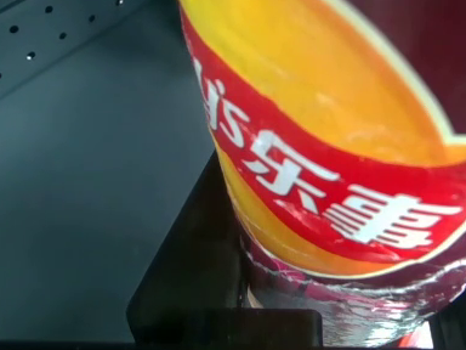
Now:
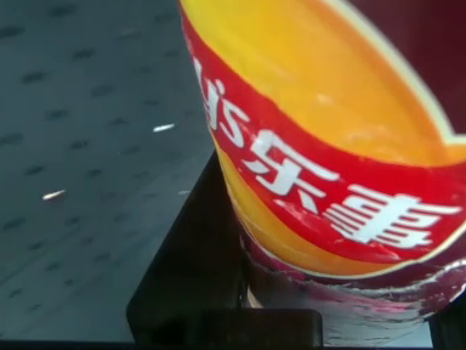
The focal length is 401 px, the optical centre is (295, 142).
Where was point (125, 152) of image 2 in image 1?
out of view
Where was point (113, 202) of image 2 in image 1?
out of view
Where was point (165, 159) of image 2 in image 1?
out of view
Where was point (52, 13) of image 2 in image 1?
out of view
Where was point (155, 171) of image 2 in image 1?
out of view
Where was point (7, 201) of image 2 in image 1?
out of view
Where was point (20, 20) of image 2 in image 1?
out of view
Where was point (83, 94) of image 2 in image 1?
out of view
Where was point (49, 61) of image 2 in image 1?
out of view
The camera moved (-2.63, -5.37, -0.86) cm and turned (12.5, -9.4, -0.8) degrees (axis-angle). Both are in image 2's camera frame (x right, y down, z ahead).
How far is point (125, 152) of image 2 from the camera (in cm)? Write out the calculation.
Same point in image 1: out of view, so can't triangulate
Depth by eye: about 24.6 cm
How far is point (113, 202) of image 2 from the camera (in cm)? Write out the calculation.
Same point in image 1: out of view, so can't triangulate
Depth by eye: about 26.0 cm
